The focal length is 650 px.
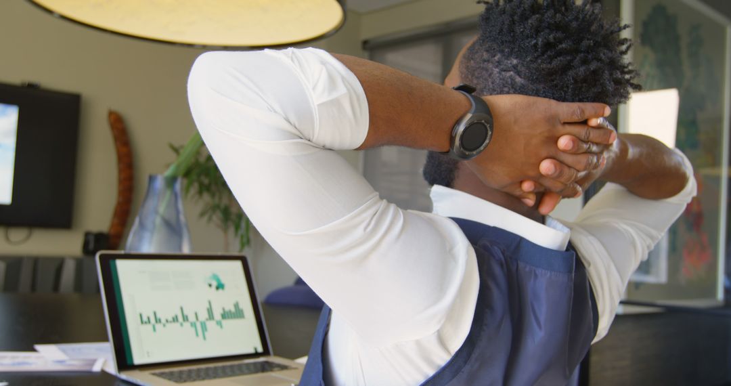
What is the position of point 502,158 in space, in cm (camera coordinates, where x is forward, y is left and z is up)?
(71, -15, 4)

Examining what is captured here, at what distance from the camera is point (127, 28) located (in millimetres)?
1555

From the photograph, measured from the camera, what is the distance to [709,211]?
2621mm

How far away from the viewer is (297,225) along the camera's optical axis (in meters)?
0.54

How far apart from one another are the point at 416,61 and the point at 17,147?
10.4 ft

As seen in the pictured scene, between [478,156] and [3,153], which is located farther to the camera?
[3,153]

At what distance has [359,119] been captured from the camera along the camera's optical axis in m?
0.55

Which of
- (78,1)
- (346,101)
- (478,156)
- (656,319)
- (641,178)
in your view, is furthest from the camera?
(656,319)

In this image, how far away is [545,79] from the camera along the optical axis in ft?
2.49

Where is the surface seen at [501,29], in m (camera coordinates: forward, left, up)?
(0.78, -0.16, 0.19)

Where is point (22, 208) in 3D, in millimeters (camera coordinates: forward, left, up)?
(4422, 2319, -108)

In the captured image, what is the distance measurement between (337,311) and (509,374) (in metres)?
0.23

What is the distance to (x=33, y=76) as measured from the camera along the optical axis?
4492 mm

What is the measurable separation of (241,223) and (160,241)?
363 centimetres

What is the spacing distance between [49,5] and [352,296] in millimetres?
1238

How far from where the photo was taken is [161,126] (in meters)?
5.11

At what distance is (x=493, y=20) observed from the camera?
79cm

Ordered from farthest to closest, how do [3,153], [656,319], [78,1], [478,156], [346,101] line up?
[3,153] → [656,319] → [78,1] → [478,156] → [346,101]

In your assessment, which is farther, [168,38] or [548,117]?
[168,38]

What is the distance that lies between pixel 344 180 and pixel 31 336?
1.08 m

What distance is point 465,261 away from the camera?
630mm

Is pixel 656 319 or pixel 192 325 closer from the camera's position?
pixel 192 325

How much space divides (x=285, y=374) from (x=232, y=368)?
0.10m
